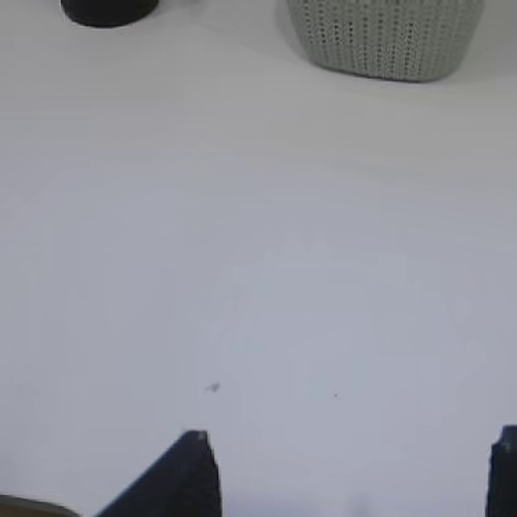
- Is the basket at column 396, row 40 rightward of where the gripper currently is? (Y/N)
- Y
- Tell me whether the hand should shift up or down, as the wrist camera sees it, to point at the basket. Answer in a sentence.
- Pointing the TCP at the basket means moving it in the image up.
